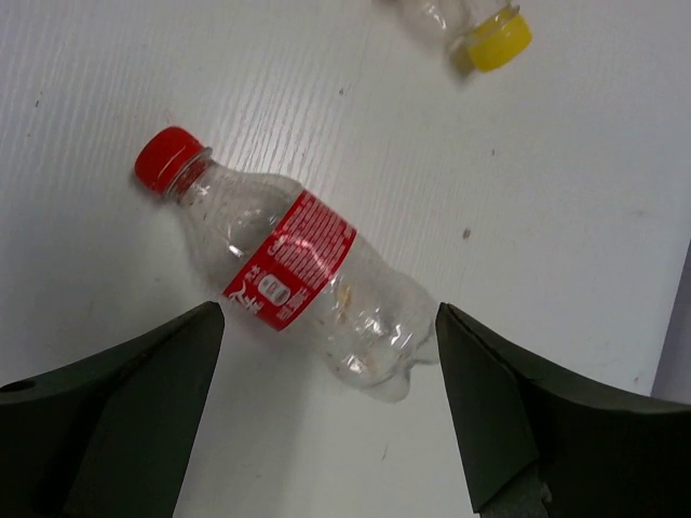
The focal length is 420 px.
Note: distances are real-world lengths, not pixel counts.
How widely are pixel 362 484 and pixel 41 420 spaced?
0.23 metres

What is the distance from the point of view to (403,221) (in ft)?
0.81

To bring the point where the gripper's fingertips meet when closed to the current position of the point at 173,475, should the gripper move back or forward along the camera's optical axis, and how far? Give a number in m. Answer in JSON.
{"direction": "back", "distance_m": 0.039}

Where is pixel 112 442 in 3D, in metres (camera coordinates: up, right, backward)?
(-0.035, -0.045, -0.082)

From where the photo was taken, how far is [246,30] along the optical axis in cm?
20.9

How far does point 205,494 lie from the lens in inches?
8.67

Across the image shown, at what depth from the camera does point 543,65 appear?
0.28m

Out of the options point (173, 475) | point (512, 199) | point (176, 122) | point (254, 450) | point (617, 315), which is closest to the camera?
point (173, 475)

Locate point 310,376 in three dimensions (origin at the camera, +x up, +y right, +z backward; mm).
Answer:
(-62, -20, -235)

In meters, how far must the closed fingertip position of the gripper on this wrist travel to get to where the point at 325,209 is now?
0.06

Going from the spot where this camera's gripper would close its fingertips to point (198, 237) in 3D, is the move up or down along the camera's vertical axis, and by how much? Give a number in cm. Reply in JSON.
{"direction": "up", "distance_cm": 3.0}

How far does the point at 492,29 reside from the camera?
22.4cm

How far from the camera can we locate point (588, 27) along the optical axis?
286 mm

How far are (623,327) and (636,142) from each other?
0.457ft

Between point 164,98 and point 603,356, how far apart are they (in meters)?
0.34

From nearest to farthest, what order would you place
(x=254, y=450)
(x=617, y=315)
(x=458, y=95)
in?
(x=254, y=450), (x=458, y=95), (x=617, y=315)

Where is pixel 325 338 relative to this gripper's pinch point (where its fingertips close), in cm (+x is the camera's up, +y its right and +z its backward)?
(-1.6, -0.3, -3.7)

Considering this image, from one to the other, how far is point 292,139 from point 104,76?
0.09m

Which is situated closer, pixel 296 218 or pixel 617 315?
pixel 296 218

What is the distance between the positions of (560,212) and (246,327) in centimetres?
22.3

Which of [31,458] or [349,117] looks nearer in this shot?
[31,458]

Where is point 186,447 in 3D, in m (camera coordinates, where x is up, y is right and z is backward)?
(-0.052, -0.045, -0.119)

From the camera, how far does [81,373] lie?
0.274ft

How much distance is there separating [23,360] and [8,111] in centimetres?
10.9

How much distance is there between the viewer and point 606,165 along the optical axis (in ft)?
0.99

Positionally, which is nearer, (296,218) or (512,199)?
(296,218)

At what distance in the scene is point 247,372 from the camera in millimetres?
223
